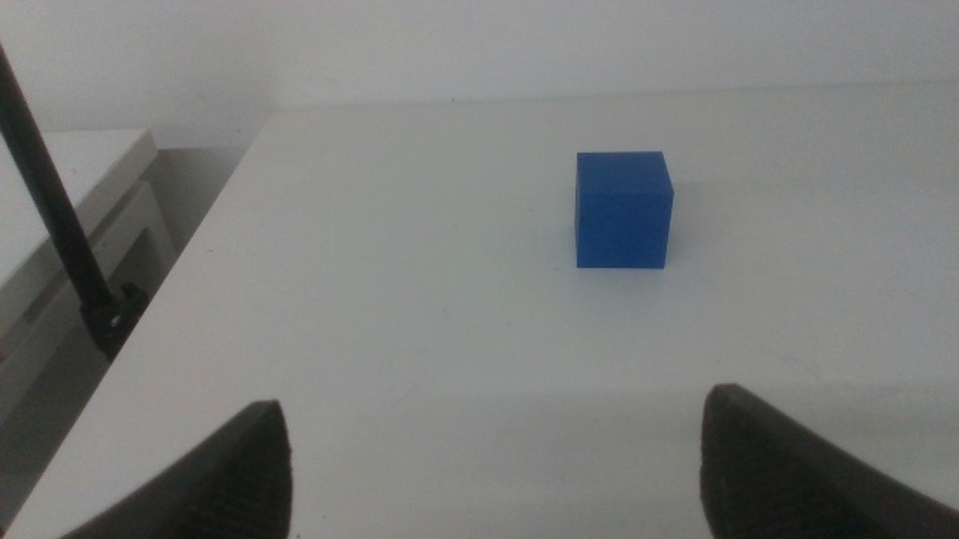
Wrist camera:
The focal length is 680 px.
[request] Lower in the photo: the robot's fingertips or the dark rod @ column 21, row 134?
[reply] The robot's fingertips are lower in the photo.
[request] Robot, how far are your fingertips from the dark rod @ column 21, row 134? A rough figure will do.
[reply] Estimated at 15 in.
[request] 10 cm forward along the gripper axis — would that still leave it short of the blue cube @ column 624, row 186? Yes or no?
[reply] yes
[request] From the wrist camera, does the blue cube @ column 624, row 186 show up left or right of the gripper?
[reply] From what I can see, right.
